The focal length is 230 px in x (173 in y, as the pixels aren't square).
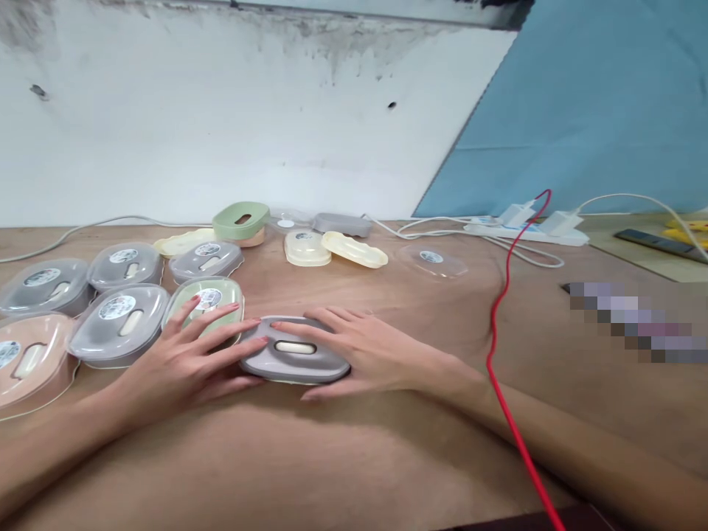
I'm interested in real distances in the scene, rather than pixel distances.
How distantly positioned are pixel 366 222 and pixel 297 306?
312 mm

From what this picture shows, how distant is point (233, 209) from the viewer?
1.425 ft

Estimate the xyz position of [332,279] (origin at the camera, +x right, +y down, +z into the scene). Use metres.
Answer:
(-0.040, 0.033, 0.427)

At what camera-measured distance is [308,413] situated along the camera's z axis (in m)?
0.24

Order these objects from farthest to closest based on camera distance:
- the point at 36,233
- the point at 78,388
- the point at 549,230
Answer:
1. the point at 549,230
2. the point at 36,233
3. the point at 78,388

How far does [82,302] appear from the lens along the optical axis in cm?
24.6

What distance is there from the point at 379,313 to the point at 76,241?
2.109 feet

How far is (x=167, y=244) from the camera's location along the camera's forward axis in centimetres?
40.0

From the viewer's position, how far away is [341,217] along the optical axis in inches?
20.48

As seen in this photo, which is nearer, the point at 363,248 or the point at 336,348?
the point at 336,348

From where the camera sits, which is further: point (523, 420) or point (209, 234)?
point (209, 234)

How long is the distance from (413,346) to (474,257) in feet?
1.21

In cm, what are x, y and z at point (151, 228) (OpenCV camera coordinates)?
(-46.1, -11.7, 44.1)

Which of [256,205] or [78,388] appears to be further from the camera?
[256,205]

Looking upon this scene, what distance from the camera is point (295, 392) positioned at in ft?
0.81

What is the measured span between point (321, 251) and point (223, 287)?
22.4cm

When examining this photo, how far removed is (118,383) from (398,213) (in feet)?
2.25

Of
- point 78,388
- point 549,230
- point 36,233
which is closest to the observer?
point 78,388

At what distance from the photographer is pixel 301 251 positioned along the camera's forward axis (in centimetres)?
45.3

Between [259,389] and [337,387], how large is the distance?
0.281ft

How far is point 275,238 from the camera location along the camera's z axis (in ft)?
1.63

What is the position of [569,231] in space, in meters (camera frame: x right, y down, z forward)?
(0.467, -0.103, 0.688)

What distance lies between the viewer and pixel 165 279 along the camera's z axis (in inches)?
13.14
